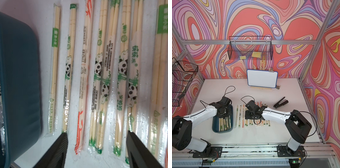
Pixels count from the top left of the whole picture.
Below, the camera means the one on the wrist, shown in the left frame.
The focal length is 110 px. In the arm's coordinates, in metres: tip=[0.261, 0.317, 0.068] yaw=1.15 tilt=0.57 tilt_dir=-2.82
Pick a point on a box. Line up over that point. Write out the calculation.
Box: at (17, 65)
Where the gripper would land: (115, 116)
Offset right in the picture: about -0.135 m
Offset up in the picture: about 0.064 m
Picture right, in the arm's axes = (cos(yaw), sin(yaw)) = (cos(1.15), sin(1.15)) = (0.408, 0.913)
Picture up, in the arm's axes = (-sin(yaw), cos(yaw)) = (-0.913, 0.408)
Move = offset right * picture right + offset up * picture up = -0.135 * (0.408, 0.913) + 0.064 * (-0.913, 0.408) = (-0.114, -0.097) m
New position = tip + move = (0.261, 0.317) + (-0.114, -0.097) = (0.147, 0.220) m
Length of the move = sqrt((-0.114)^2 + (-0.097)^2) = 0.150 m
Lined up to begin with (within 0.02 m)? 0.150 >= 0.02, so no
